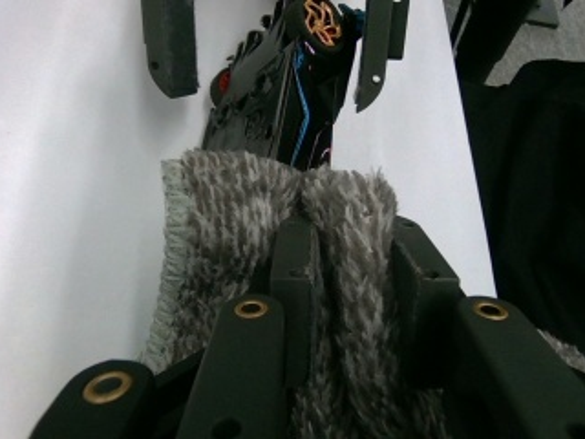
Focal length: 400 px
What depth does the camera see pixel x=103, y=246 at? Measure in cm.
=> 17.1 cm
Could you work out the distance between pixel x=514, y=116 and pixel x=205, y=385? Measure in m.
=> 0.351 m
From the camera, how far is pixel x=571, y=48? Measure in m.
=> 1.175 m
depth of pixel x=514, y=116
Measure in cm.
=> 32.3 cm
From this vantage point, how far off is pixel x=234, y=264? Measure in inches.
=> 3.7 in
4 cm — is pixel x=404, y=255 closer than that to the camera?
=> no
